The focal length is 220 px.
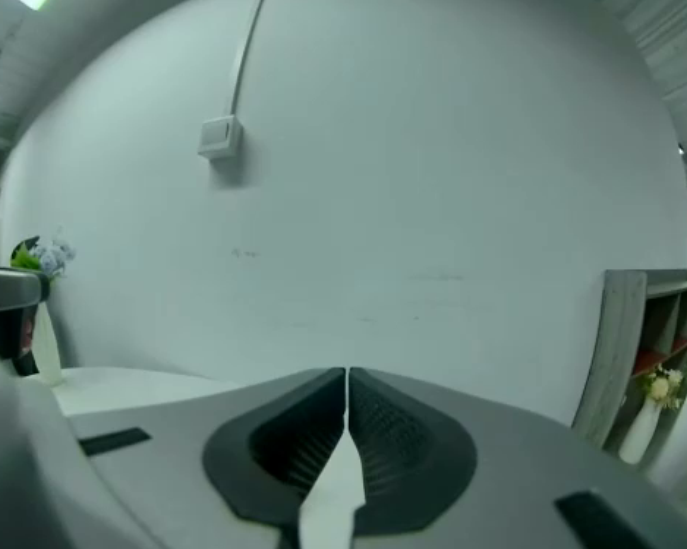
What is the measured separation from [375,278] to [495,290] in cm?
26.9

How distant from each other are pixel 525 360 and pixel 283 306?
0.588 metres

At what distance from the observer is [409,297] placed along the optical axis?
442 millimetres

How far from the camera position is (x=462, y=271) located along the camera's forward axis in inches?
16.85

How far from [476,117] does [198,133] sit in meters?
0.689

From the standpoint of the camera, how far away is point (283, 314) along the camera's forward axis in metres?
0.470

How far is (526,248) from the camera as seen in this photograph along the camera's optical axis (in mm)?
409

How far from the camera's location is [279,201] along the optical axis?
17.78 inches

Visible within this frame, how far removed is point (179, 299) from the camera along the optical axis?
494 millimetres

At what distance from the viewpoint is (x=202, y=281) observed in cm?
48.3

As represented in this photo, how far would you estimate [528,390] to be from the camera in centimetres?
43.0

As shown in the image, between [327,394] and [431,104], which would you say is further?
[431,104]

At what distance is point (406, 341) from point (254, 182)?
482 millimetres

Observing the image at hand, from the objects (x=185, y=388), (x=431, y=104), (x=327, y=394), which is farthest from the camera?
(x=185, y=388)

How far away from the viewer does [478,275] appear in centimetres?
42.5

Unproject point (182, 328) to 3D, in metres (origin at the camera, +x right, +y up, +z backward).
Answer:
(-0.416, -0.143, -0.500)

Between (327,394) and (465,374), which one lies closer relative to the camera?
(327,394)

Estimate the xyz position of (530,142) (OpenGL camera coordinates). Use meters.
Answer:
(0.456, 0.319, -0.384)

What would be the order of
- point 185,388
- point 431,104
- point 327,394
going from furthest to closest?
point 185,388 → point 431,104 → point 327,394

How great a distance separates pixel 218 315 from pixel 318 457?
49.4 centimetres

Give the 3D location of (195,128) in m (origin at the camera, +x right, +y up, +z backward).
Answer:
(-0.393, 0.378, -0.455)

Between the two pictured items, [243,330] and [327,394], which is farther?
[243,330]

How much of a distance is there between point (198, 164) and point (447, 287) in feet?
2.140
